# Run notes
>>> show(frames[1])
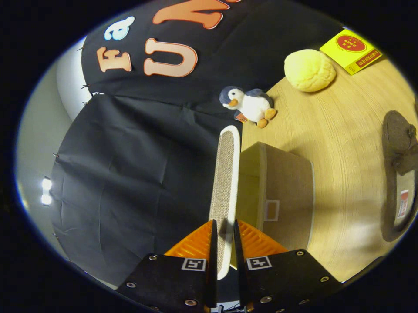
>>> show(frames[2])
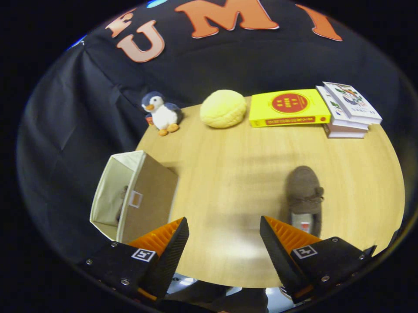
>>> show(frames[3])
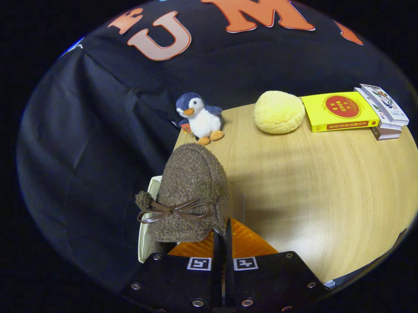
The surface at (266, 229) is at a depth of 294 mm.
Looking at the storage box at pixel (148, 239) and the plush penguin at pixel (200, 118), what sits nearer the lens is the storage box.
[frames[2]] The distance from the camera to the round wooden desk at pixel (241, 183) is 366 mm.
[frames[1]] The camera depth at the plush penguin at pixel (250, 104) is 486 mm.
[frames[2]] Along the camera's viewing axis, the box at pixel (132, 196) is 280 mm out.
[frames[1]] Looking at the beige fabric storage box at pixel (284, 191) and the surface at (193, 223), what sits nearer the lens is the beige fabric storage box at pixel (284, 191).
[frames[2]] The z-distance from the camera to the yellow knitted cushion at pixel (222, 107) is 440 mm.
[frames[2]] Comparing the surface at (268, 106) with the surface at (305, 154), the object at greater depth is the surface at (268, 106).
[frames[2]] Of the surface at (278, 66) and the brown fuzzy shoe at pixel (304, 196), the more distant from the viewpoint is the surface at (278, 66).
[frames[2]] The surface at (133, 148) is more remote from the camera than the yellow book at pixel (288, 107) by 628 mm.
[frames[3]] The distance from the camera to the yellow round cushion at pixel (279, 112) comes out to 356 mm.
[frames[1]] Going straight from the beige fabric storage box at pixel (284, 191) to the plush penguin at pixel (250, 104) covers 401 mm.
